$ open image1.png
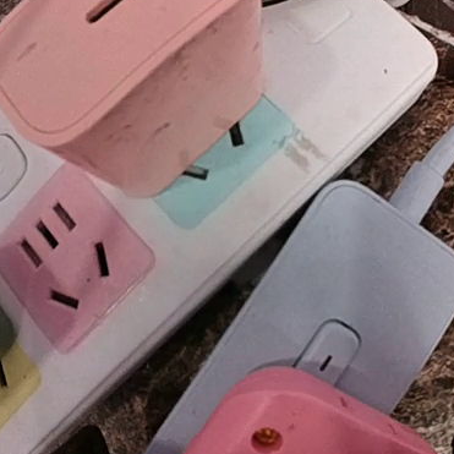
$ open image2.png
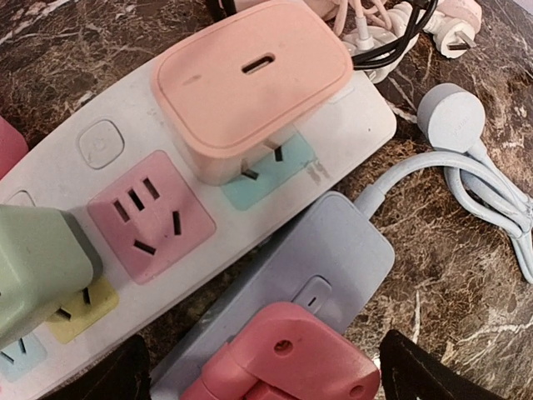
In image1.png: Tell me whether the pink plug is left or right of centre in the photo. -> right
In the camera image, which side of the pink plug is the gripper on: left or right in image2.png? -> right
